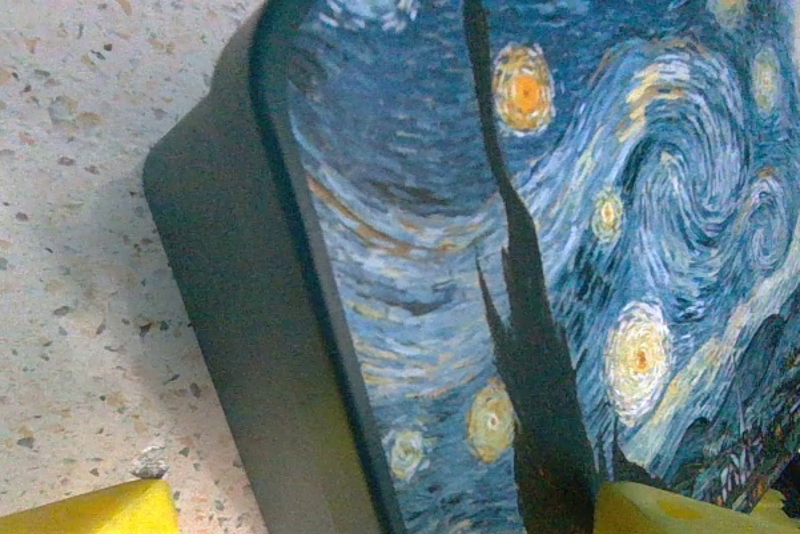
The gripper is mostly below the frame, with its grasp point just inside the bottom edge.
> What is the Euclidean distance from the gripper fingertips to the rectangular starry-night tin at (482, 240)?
~5.2 centimeters.
